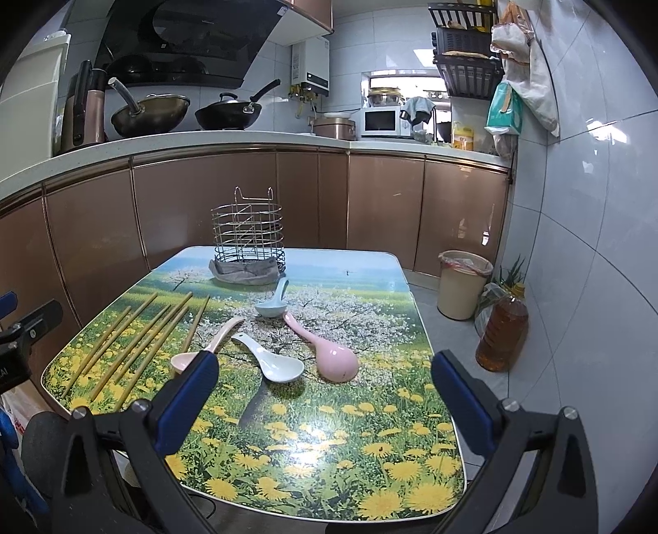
is pixel x=211, y=109 further away than 200 centimetres from cam
(yes/no)
no
Range to pixel x=524, y=241? Use centimetres. Roughly is fine. Spell it out.
eighty-two centimetres
Please give distance of pixel x=167, y=281 from pixel x=290, y=490. Use centimetres. Roughly is fine. Spell it out.
forty-eight centimetres
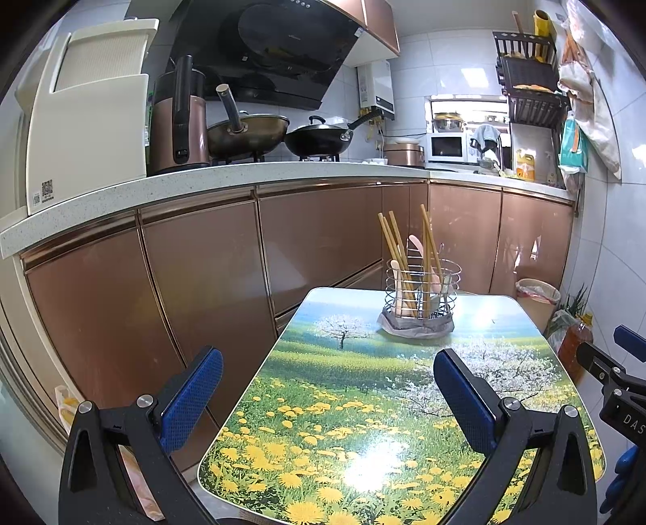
is pixel x=125, y=334 further away than 20 centimetres from cam
(yes/no)
yes
Range to pixel x=515, y=223? Use centimetres. Roughly is fine. Spell it out.
one hundred two centimetres
Please give distance of pixel x=405, y=71 from pixel x=241, y=347. Use centimetres. Roughly is fine. Spell it out.
two hundred twenty-two centimetres
